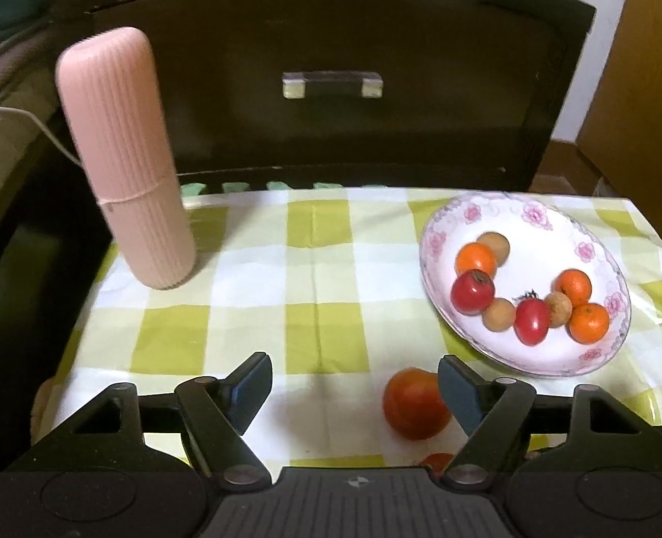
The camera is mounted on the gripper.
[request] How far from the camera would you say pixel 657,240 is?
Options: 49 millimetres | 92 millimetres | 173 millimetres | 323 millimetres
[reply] 323 millimetres
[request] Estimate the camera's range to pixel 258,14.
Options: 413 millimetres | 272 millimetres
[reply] 272 millimetres
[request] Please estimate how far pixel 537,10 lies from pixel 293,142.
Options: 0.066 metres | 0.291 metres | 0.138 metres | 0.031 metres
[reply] 0.291 metres
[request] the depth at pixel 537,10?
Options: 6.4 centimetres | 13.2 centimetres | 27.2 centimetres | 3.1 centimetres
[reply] 27.2 centimetres
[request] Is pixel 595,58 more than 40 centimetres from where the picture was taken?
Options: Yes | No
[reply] Yes
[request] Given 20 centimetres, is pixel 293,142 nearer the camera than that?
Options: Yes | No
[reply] No
